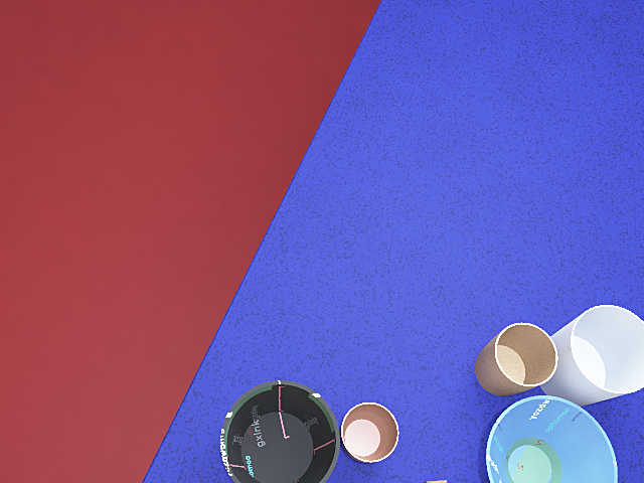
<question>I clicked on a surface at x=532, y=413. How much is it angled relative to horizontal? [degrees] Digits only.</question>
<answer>57</answer>
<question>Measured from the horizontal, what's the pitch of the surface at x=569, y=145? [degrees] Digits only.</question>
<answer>0</answer>
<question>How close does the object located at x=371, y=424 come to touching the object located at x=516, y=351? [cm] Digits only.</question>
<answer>11.0</answer>
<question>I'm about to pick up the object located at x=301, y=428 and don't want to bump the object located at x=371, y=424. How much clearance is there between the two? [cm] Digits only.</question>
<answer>0.9</answer>
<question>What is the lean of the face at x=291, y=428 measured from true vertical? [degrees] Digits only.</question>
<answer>90</answer>
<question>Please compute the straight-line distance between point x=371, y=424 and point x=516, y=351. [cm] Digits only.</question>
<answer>18.0</answer>
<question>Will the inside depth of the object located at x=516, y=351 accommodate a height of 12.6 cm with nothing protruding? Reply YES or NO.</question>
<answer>NO.</answer>
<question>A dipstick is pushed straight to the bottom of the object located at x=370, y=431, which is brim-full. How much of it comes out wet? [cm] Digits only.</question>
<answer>4.8</answer>
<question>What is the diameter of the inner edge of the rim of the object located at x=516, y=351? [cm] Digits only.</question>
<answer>6.0</answer>
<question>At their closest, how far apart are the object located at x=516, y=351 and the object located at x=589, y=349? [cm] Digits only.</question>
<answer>0.4</answer>
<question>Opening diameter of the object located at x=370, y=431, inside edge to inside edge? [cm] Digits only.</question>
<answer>5.3</answer>
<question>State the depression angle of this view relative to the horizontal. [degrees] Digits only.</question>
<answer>68</answer>
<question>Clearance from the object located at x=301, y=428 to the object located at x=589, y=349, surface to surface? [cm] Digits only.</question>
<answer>23.3</answer>
